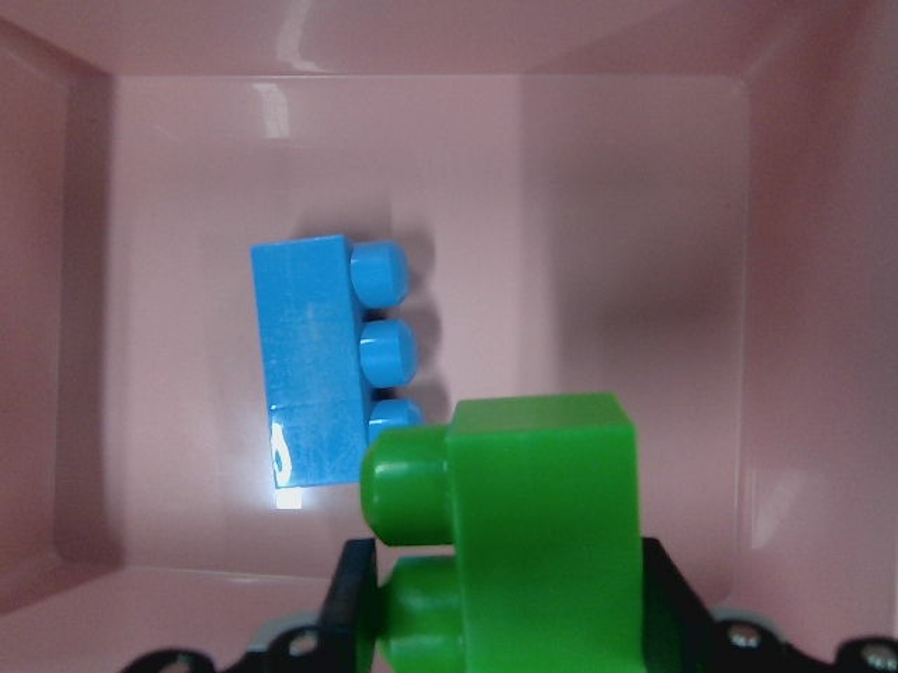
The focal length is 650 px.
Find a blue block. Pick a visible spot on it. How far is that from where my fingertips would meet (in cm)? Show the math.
Where the fingertips would meet: pixel (499, 571), depth ≈ 16.0 cm
Blue block: pixel (329, 356), depth ≈ 25.1 cm
Ahead = object depth - fingertip depth = 25.1 - 16.0 = 9.1 cm
Right of the fingertips ≈ -5.9 cm
Down from the fingertips ≈ -5.0 cm
Straight-line distance = sqrt(ahead^2 + right^2 + down^2) = sqrt(9.1^2 + (-5.9)^2 + (-5.0)^2) = 11.9 cm
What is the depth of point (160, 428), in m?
0.29
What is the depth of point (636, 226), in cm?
27.6
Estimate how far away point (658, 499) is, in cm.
27.5
